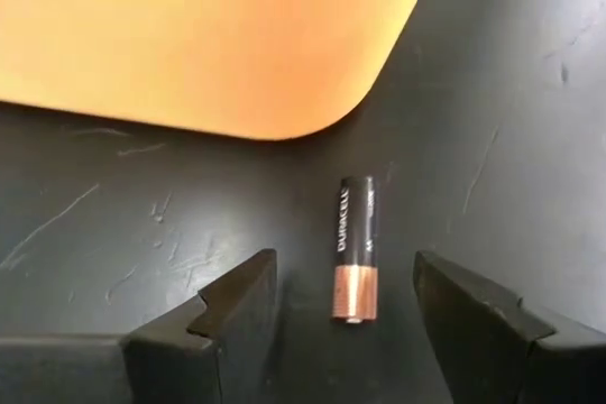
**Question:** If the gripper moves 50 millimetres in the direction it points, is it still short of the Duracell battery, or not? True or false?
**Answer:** False.

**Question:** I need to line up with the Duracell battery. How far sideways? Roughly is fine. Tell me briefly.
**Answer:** Roughly 6 millimetres to the right.

